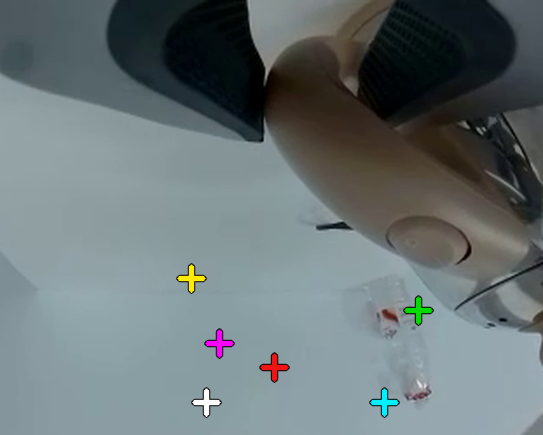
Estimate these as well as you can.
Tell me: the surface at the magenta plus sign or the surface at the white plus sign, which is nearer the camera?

Going with the surface at the white plus sign.

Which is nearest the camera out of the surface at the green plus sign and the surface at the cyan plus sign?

The nearer one is the surface at the cyan plus sign.

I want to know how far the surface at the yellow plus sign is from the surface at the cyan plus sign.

I get 469 mm.

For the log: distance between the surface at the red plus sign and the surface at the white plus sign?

It comes to 138 mm.

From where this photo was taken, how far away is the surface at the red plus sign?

The camera is 436 mm from the surface at the red plus sign.

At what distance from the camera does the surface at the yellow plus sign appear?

449 mm or so.

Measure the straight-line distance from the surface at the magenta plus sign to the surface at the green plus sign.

It comes to 525 mm.

